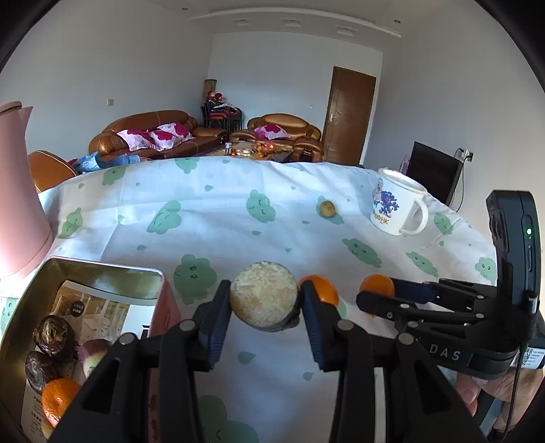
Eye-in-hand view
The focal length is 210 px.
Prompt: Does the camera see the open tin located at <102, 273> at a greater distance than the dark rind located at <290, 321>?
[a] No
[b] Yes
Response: [b]

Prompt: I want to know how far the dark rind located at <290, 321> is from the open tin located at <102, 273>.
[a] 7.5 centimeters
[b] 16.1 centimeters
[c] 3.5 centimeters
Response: [b]

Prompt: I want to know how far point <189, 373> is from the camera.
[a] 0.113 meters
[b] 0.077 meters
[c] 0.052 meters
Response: [c]

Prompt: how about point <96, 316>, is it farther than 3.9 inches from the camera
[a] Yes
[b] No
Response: [a]

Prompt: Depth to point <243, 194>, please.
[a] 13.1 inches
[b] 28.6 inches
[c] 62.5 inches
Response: [a]

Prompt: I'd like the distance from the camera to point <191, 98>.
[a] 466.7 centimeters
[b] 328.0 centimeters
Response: [b]

